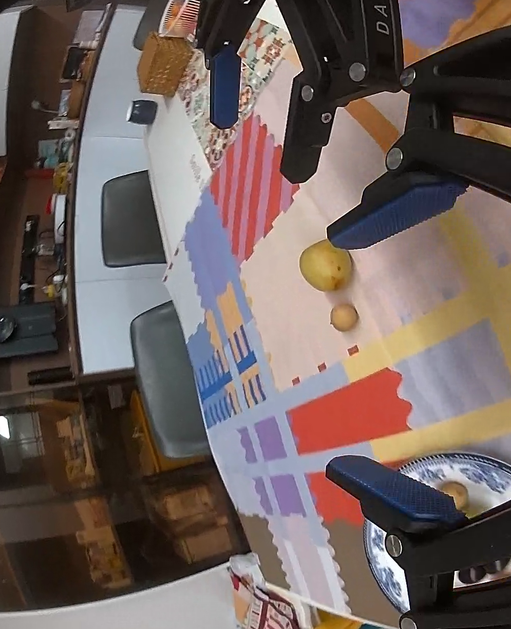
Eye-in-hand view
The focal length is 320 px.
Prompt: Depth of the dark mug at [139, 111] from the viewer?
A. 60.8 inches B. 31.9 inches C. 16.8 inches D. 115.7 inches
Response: B

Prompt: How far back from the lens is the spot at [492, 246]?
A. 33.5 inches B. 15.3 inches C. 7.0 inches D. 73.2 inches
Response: C

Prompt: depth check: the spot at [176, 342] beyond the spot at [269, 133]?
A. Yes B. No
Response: A

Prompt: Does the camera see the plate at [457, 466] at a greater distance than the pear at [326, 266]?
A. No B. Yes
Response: A

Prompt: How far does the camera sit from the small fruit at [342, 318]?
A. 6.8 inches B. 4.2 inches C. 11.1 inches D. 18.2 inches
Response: C

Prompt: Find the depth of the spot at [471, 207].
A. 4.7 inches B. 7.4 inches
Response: B

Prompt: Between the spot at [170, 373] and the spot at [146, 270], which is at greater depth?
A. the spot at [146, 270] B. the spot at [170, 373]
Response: A

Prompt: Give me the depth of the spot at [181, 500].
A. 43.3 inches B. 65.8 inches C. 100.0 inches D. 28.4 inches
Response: A

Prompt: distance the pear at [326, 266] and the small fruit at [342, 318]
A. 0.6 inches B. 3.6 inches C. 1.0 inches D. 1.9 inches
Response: D

